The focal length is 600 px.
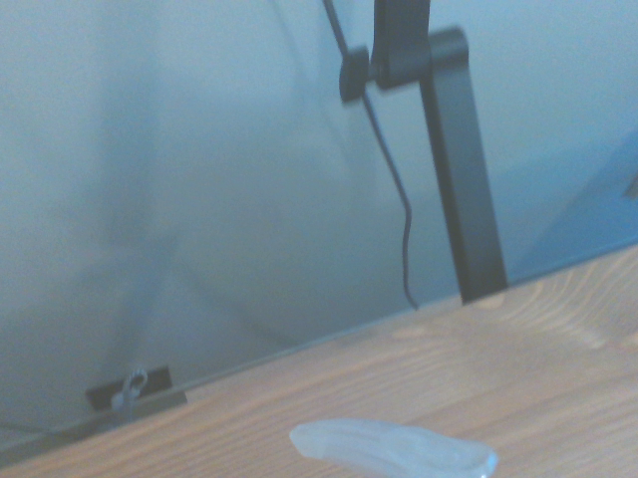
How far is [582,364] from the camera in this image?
0.309 metres

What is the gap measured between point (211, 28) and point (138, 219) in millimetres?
237

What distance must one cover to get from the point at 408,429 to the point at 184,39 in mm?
390

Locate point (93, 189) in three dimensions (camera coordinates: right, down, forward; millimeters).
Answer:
(-225, -57, 613)

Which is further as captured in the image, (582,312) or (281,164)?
(281,164)

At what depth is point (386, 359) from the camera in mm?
302

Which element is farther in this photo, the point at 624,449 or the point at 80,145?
the point at 80,145

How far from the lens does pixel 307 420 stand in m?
0.282

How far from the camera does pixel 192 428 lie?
277 mm

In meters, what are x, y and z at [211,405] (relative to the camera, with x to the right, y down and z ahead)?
(-0.049, 0.075, 0.283)

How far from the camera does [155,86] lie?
21.59 inches

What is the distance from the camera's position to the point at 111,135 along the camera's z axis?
572 millimetres

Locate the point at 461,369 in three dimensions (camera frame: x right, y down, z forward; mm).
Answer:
(72, 62, 303)

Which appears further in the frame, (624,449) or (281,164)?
(281,164)

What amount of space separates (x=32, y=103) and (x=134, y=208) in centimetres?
16.2

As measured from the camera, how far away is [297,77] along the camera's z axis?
598 mm

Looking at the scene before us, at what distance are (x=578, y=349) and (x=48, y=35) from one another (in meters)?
0.442

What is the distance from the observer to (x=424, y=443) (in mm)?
279

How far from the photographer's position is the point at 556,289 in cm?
33.5

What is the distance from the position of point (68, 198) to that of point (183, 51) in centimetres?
19.7

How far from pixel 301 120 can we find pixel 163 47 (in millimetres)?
171
